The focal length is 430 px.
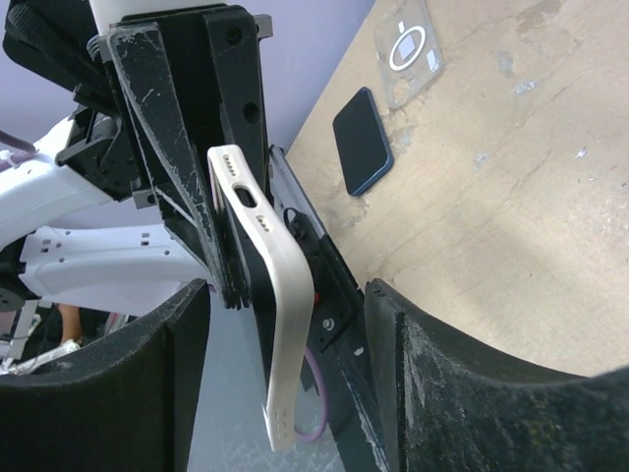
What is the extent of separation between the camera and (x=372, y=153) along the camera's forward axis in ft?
1.664

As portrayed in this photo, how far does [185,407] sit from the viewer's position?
4.28 inches

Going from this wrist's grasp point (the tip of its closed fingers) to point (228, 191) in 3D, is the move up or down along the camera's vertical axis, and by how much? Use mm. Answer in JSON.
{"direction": "up", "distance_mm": 32}

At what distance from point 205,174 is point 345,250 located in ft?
1.094

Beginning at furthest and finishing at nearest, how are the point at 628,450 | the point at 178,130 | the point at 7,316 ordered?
the point at 7,316 → the point at 178,130 → the point at 628,450

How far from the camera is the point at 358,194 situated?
1.697 feet

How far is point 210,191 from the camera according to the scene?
0.183 metres

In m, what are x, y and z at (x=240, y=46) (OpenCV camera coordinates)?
(-0.033, -0.082, 0.185)

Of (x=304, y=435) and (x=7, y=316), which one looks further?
(x=7, y=316)

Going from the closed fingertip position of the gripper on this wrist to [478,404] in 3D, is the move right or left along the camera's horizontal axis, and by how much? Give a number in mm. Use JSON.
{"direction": "right", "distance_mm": 32}

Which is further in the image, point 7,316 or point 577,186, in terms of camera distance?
point 7,316

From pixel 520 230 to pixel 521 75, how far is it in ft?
0.462

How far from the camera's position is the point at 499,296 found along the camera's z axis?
34.2cm

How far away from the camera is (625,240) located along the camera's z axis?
28.2 centimetres

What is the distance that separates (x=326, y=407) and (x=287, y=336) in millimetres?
364

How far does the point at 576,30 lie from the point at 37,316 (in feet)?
4.246

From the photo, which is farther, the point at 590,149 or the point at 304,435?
the point at 304,435

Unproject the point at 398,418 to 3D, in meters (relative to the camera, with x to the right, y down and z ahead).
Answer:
(0.020, 0.044, 0.102)

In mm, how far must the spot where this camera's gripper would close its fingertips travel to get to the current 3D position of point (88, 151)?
224

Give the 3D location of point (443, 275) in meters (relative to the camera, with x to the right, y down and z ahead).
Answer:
(0.116, 0.036, 0.390)

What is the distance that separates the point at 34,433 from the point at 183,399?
5.9 cm

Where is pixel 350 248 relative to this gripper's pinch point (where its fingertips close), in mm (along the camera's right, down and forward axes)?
(51, -3, 361)

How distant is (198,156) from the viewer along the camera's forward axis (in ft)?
0.600

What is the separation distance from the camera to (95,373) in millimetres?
66

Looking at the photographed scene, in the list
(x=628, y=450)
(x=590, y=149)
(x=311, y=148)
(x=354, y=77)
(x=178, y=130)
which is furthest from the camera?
(x=311, y=148)

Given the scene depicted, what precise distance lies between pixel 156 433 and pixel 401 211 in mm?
395

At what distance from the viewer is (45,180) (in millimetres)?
317
